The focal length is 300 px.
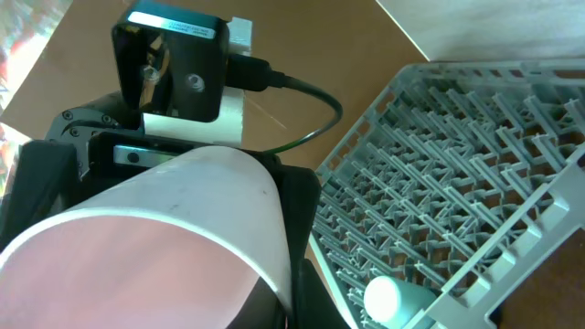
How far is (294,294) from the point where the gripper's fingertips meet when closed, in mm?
18

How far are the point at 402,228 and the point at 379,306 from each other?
20.2cm

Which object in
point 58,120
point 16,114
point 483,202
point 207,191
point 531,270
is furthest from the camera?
point 16,114

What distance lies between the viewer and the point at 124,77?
0.448 ft

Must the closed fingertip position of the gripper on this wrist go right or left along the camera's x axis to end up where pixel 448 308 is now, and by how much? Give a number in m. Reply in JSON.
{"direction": "right", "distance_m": 0.180}

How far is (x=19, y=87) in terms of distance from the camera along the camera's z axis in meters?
0.68

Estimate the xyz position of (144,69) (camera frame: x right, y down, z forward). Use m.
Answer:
(-0.066, -0.043, 0.134)

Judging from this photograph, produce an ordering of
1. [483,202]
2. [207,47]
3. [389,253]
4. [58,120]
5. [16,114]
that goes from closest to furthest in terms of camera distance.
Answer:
[207,47] < [58,120] < [483,202] < [389,253] < [16,114]

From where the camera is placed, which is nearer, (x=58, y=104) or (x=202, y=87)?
(x=202, y=87)

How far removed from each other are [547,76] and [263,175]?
0.49 metres

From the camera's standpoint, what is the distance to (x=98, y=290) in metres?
0.09

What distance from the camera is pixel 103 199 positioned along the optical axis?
6.8 centimetres

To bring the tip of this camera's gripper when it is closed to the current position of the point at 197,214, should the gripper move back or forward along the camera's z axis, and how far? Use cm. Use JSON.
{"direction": "back", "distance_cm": 2.9}

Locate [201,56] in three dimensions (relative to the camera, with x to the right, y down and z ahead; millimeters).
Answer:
(-36, -45, 122)

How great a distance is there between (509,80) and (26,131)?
1.01 m

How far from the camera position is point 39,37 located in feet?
5.65

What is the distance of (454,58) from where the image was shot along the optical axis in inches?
29.41

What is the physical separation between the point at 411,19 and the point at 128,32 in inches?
31.00

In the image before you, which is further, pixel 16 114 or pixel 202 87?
pixel 16 114

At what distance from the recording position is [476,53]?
0.66m

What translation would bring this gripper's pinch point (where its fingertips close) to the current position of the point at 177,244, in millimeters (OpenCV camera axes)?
(-43, -4, 19)

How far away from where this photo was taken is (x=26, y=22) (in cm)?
169.8

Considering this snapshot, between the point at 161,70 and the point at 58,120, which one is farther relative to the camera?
the point at 58,120

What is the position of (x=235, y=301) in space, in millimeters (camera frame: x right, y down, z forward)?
(-20, 50, 108)

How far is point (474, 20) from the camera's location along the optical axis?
58.2 cm

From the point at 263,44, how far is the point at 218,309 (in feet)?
2.50

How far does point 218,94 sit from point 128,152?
61 millimetres
